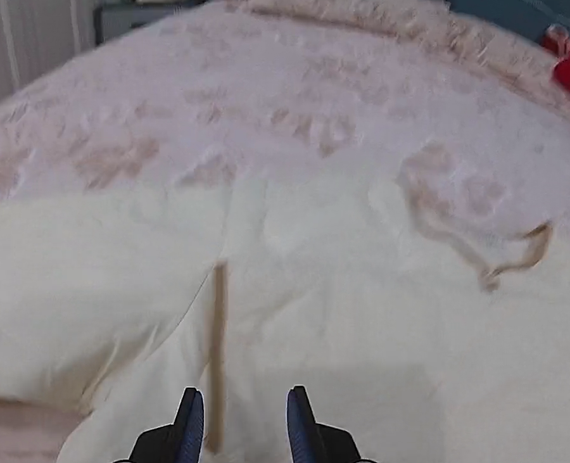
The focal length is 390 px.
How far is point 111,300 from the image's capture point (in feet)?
0.705

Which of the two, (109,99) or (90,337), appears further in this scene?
(109,99)

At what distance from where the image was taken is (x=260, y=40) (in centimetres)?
82.2

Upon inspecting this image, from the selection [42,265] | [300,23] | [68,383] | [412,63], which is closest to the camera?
[68,383]

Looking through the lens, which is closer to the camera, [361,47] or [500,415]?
[500,415]

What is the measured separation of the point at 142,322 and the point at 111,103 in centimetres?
40.4

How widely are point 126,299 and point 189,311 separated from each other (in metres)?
0.039

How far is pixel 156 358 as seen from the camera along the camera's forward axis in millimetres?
196

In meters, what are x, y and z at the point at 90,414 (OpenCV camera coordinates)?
(-0.102, 0.094, 0.172)

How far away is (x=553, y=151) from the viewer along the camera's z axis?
683 mm

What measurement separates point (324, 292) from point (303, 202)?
0.101 metres

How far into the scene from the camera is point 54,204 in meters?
0.286

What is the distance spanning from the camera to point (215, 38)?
803 millimetres

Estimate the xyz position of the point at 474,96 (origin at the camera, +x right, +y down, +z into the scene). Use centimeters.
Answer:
(43.8, -32.6, 79.7)

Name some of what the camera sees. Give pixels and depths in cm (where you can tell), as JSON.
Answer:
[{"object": "cream quilted coat", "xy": [340, 329], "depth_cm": 23.9}, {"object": "pink floral bedspread", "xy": [245, 75], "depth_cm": 62.0}, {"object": "tan cord", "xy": [538, 251]}]

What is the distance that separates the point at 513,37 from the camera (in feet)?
3.554

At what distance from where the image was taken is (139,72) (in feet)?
1.956

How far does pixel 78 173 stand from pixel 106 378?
25.5 centimetres
